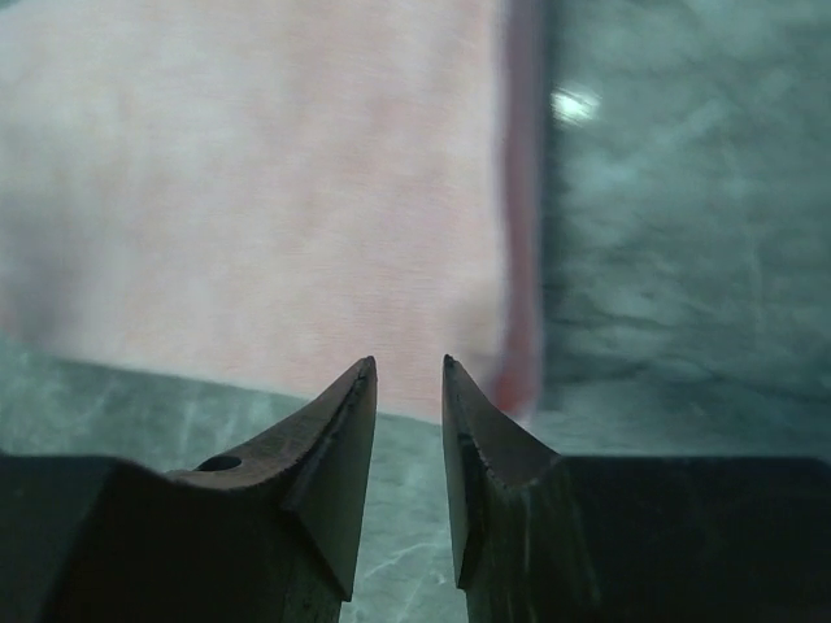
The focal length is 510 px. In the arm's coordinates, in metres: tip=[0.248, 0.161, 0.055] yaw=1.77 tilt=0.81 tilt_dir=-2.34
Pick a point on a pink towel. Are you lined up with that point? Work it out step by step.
Pink towel: pixel (261, 194)
Where the gripper would land if lowered straight down: (466, 339)
Error right in the image ≈ -0.085 m
Error up in the image ≈ 0.051 m
Image right, in the arm's axes = (cos(yaw), sin(yaw)) = (cos(1.77), sin(1.77)) = (-0.198, 0.980)
Image up, in the arm's axes = (-sin(yaw), cos(yaw)) = (-0.980, -0.198)
Move = error right × image right + error up × image up = -0.085 × (-0.198, 0.980) + 0.051 × (-0.980, -0.198) = (-0.033, -0.093) m
Target = tip + move = (0.248, 0.161) + (-0.033, -0.093) = (0.215, 0.068) m
Length of the move = √((-0.033)² + (-0.093)²) = 0.099 m
Lined up (within 0.02 m)? 0.099 ≥ 0.02, so no
